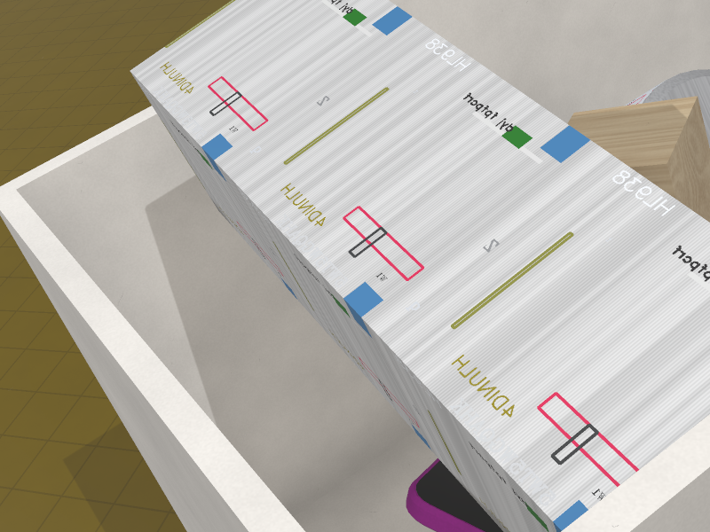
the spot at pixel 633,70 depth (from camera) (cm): 50
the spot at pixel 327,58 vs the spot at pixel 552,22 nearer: spot at pixel 327,58
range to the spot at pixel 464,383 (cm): 22
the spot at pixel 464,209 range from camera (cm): 25
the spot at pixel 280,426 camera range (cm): 47
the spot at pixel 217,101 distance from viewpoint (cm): 30
